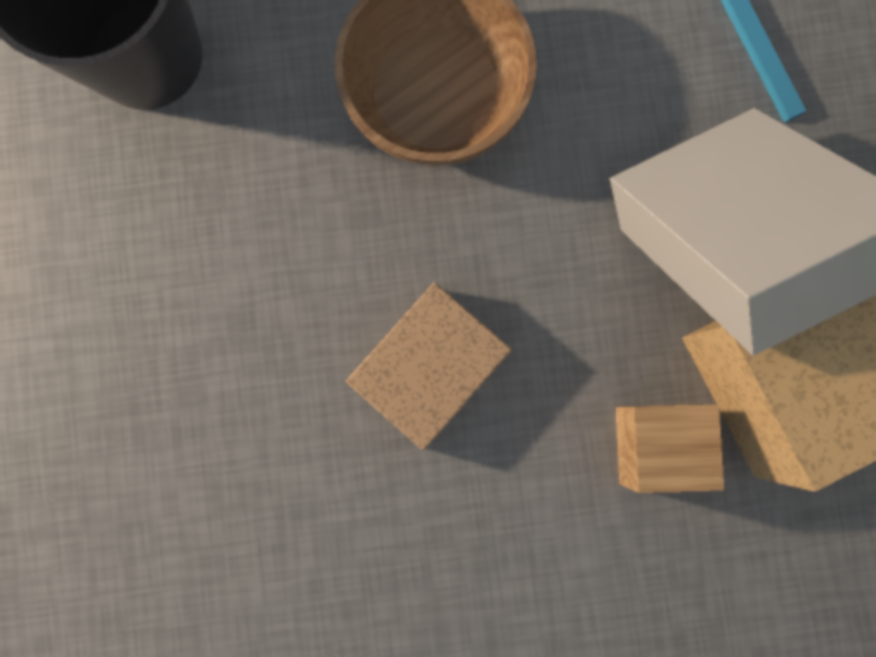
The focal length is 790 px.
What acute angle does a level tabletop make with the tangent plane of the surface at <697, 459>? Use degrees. Approx. 0 deg.
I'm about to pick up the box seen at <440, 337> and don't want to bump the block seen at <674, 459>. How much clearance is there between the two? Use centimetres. Approx. 5.7 cm.
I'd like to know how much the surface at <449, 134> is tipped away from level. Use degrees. Approx. 0 deg.
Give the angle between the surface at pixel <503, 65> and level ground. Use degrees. Approx. 54 deg.
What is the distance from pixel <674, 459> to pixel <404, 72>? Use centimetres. Approx. 22.0 cm.
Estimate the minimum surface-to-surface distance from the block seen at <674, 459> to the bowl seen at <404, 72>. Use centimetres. Approx. 13.1 cm.
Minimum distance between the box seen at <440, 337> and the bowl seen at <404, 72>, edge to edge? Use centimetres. Approx. 5.3 cm.
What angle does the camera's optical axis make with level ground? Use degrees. Approx. 85 deg.
